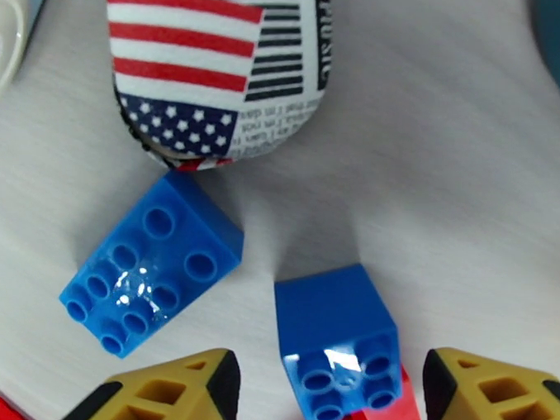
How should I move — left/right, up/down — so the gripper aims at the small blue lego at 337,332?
0.003m right, 0.015m up
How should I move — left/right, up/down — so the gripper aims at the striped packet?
0.023m left, 0.083m up
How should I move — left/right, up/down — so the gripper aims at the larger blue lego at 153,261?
0.046m left, 0.033m up
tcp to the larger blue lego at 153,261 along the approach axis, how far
~0.010m
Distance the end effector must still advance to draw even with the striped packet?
~0.013m
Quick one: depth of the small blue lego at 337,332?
~0.087m
